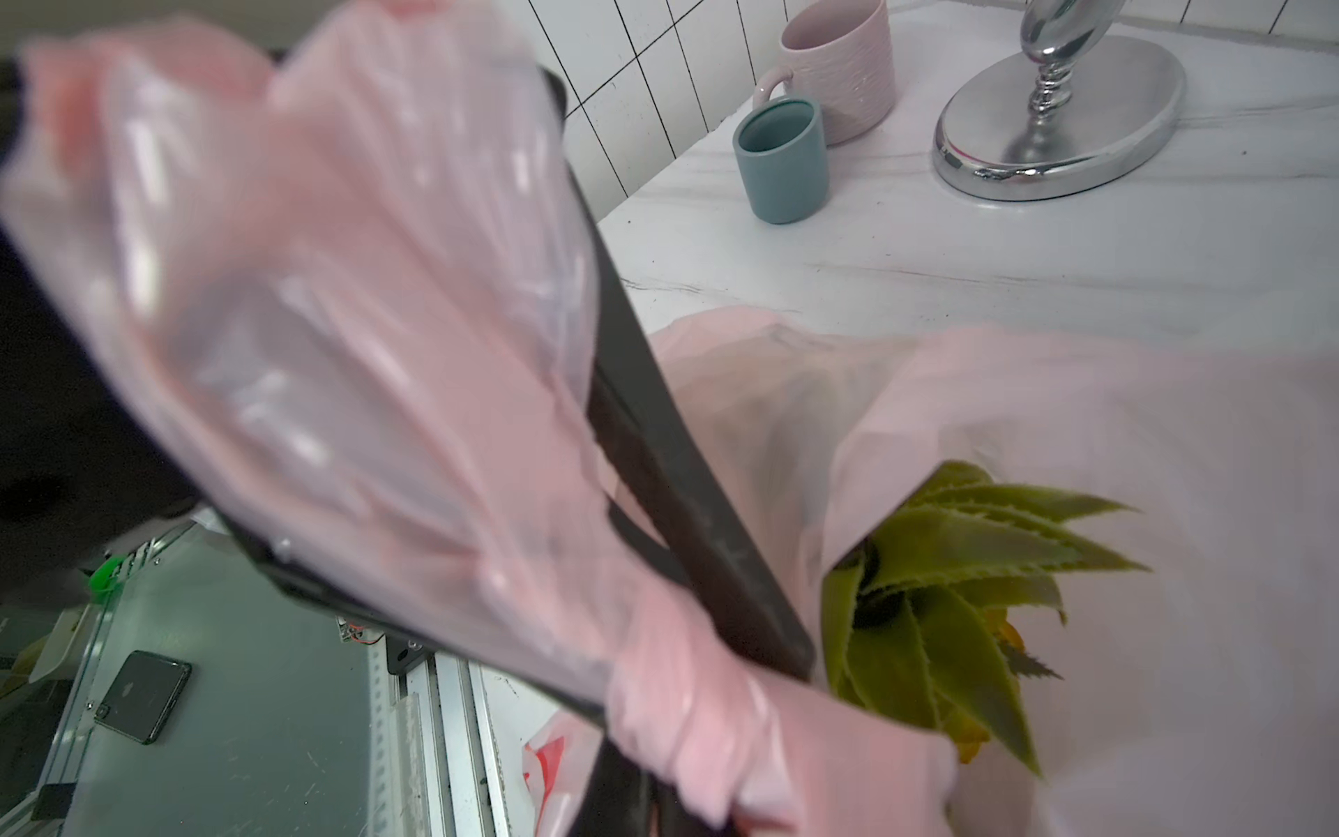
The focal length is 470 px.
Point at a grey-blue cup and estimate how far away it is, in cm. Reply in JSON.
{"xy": [797, 196], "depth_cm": 41.5}
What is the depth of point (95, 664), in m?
0.58
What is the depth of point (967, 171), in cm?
36.6
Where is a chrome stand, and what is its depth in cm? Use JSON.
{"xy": [1053, 123], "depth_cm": 34.5}
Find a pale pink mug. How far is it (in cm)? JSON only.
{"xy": [834, 65], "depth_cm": 41.0}
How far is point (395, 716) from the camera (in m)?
0.36
